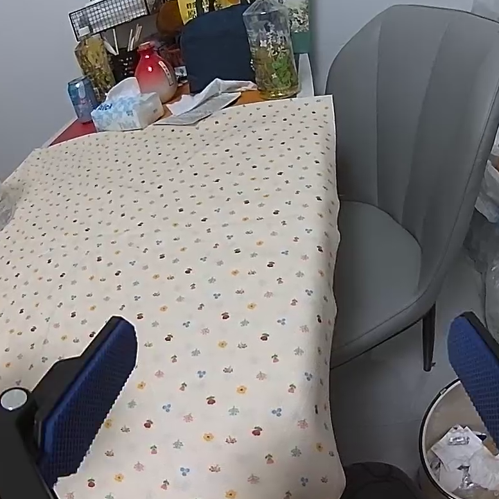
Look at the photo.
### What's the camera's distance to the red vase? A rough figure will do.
0.83 metres.

